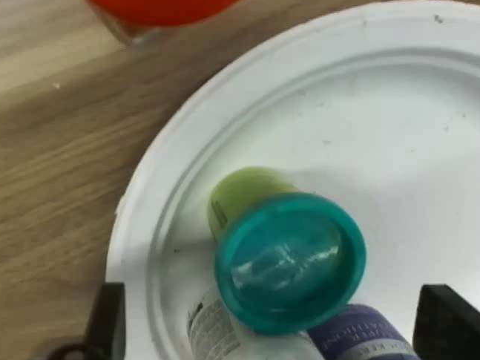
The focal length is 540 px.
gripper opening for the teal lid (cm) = 4.9
